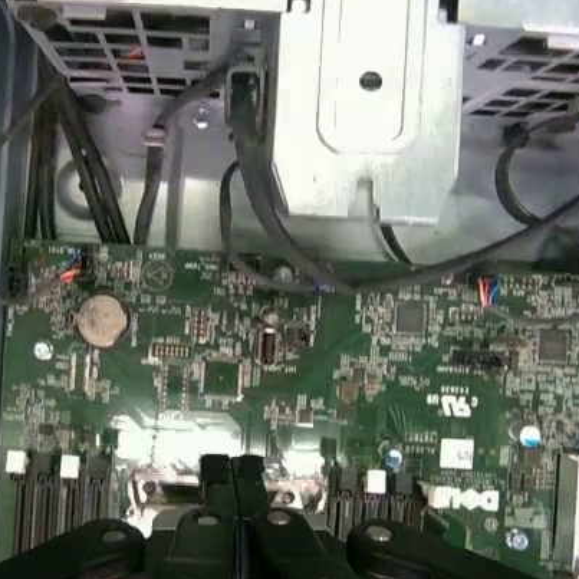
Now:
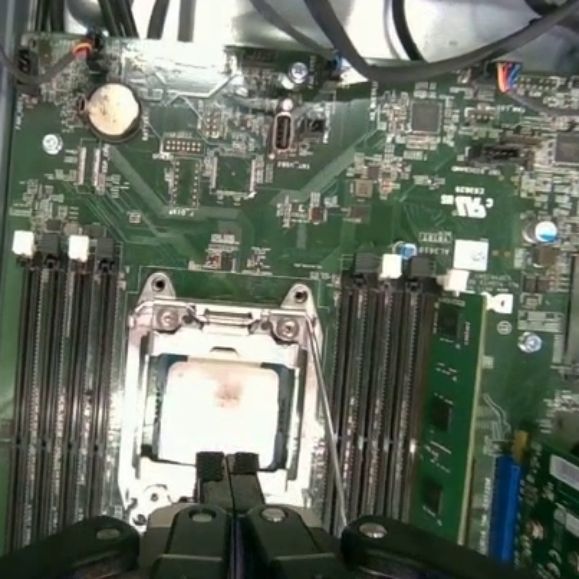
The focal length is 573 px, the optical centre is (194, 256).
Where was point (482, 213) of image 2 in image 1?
[467, 412]
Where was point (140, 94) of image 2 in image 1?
[128, 300]
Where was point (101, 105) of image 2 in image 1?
[89, 316]
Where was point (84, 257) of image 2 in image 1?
[75, 475]
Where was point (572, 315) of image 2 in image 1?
[559, 511]
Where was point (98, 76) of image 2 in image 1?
[87, 283]
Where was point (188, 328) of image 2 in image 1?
hidden
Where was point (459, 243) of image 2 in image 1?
[444, 442]
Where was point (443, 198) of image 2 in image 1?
[428, 398]
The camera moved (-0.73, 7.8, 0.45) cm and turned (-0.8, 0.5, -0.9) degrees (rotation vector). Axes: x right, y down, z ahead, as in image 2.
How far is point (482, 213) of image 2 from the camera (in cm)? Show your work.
In image 1: (467, 412)
Lens distortion: small
Without the rotation = (467, 412) rotated by (0.8, -0.5, 0.9) degrees = (457, 407)
Disparity in y = 407 - 213 = 194 px
Pixels from centre = 407 - 256 = 151 px
Depth = (focal length × move down - pixels from centre × move ahead) / disparity = (573 × 7.8 - 151 × 0.45) / 194 = (4469.4 - 67.95) / 194 = 4401.45 / 194 = 22.7 cm
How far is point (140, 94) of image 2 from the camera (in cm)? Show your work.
In image 1: (128, 300)
Lens distortion: small
Without the rotation = (128, 300) rotated by (0.8, -0.5, 0.9) degrees = (122, 291)
Disparity in y = 291 - 94 = 197 px
Pixels from centre = 291 - 256 = 35 px
Depth = (focal length × move down - pixels from centre × move ahead) / disparity = (573 × 7.8 - 35 × 0.45) / 197 = (4469.4 - 15.75) / 197 = 4453.65 / 197 = 22.6 cm
